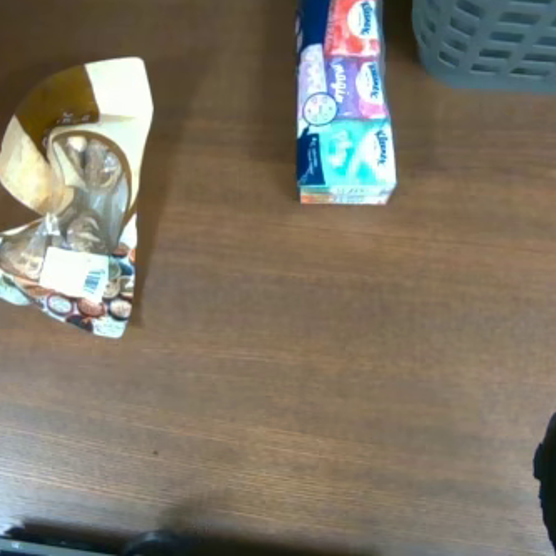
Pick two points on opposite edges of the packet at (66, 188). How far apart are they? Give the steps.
Physical size ≈ 19.8 cm
Endpoints: (26, 304), (112, 60)
Size in the image = √((112 − 26)² + (304 − 60)²) = 259 px
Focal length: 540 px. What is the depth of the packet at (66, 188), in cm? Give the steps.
Distance from the camera = focal length × physical size / size in the image = 540 × 19.8 / 259 = 41.3 cm
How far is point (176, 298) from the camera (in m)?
0.442
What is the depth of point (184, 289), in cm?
44.3
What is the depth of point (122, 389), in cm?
42.9
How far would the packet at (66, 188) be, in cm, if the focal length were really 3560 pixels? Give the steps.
Distance from the camera = focal length × physical size / size in the image = 3560 × 19.8 / 259 = 272.2 cm
